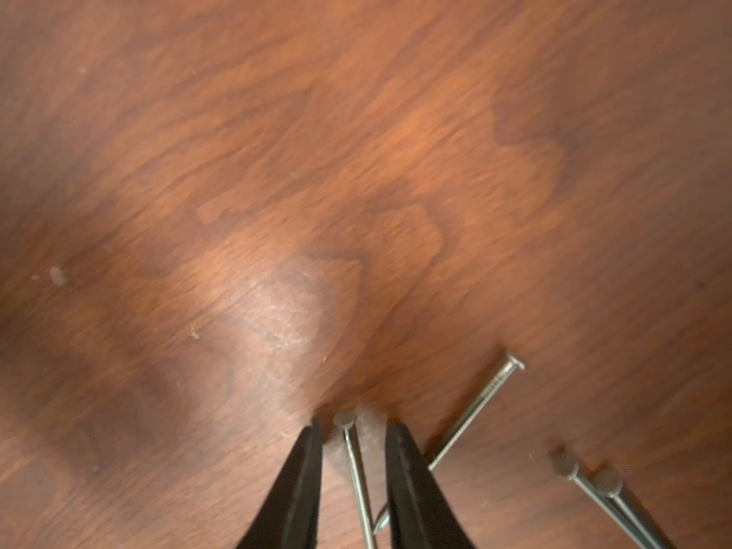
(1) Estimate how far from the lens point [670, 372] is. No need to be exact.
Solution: About 87mm.
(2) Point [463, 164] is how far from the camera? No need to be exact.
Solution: I'd estimate 77mm.
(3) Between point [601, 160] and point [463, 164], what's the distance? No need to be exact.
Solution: It's about 32mm.
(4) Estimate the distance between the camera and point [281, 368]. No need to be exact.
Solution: It's roughly 92mm from the lens.
